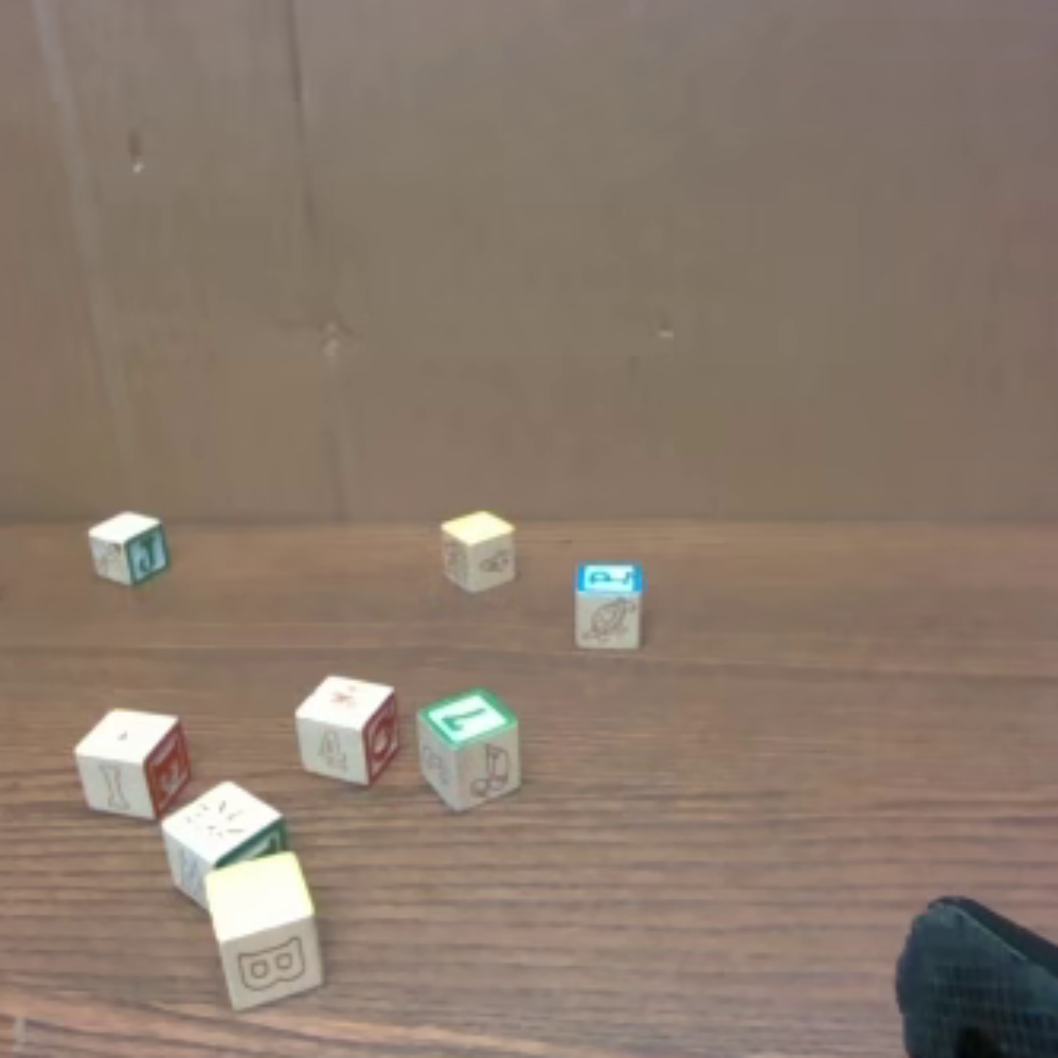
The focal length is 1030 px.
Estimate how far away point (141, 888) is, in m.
0.366
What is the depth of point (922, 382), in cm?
55.6
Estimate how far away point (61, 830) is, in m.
0.399
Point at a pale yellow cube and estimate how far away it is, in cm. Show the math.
Location: (262, 903)
Opposite edges: (250, 863), (281, 996)
Size in the image = √((281 - 250)² + (996 - 863)²) = 137 px
Real size ≈ 4.1 cm
Distance from the camera = focal length × real size / size in the image = 1030 × 4.1 / 137 = 30.8 cm
